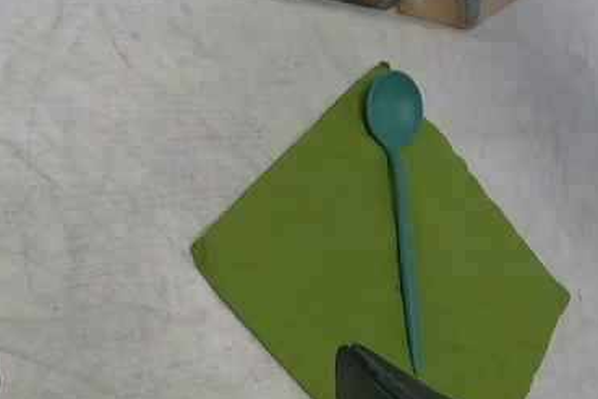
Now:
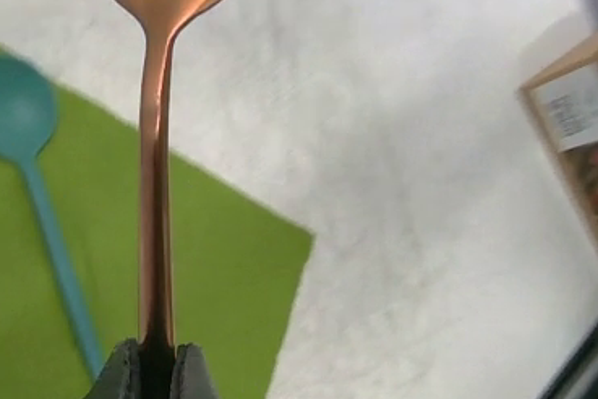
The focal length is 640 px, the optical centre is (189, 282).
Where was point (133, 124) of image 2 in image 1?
[461, 158]
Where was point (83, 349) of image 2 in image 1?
[405, 294]
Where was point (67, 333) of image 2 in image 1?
[394, 280]
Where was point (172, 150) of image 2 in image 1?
[481, 188]
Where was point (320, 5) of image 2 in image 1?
[586, 140]
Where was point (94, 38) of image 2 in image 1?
[442, 95]
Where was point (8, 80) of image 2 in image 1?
[398, 91]
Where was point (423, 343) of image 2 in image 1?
out of view
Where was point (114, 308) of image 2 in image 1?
[427, 279]
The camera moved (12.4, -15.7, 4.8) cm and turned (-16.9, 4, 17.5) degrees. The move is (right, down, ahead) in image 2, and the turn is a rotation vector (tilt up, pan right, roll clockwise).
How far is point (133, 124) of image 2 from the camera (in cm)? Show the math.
In image 1: (461, 158)
Lens distortion: small
Corrected for the turn = (461, 158) rotated by (16.9, -4, -17.5) degrees = (356, -129)
Disparity in y = -129 − 124 = -253 px
Pixels from centre = -129 − 282 = -411 px
Depth = (focal length × move down − pixels from centre × move ahead) / disparity = (640 × (-15.7) − (-411) × 4.8) / (-253) = (-10048 − (-1972.8)) / (-253) = -8075.2 / (-253) = 31.9 cm
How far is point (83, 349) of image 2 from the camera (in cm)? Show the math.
In image 1: (405, 294)
Lens distortion: small
Corrected for the turn = (405, 294) rotated by (16.9, -4, -17.5) degrees = (331, 43)
Disparity in y = 43 − 349 = -306 px
Pixels from centre = 43 − 282 = -239 px
Depth = (focal length × move down − pixels from centre × move ahead) / disparity = (640 × (-15.7) − (-239) × 4.8) / (-306) = (-10048 − (-1147.2)) / (-306) = -8900.8 / (-306) = 29.1 cm
